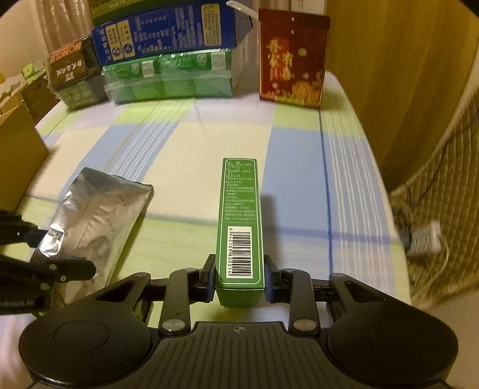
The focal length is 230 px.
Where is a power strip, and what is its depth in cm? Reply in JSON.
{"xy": [426, 238], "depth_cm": 40.7}
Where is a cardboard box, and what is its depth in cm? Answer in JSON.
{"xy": [202, 24], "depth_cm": 25.7}
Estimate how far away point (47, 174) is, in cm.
28.8
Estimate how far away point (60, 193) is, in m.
0.259
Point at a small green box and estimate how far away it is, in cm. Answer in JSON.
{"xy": [240, 266], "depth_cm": 11.6}
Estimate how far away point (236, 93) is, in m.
0.378
